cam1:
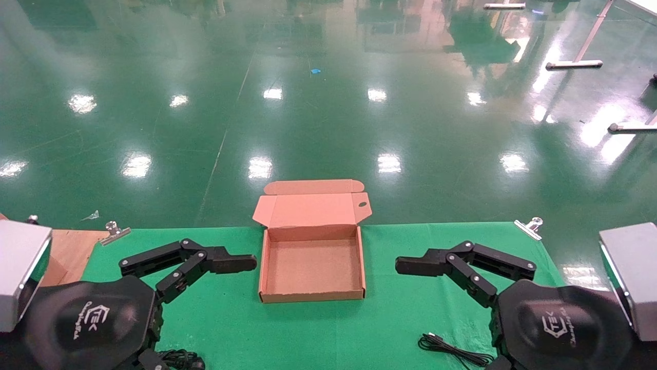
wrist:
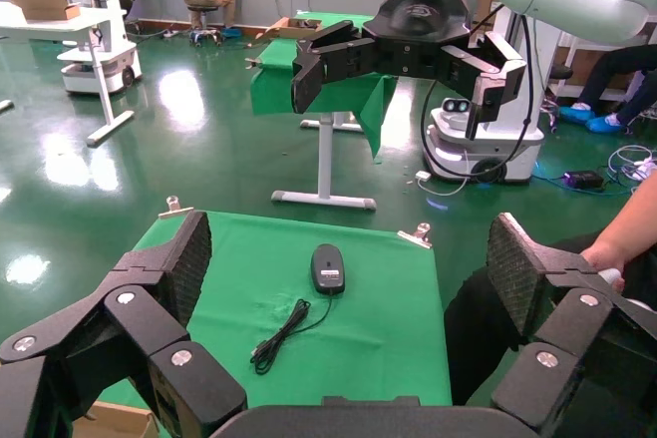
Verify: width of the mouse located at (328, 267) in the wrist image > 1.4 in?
yes

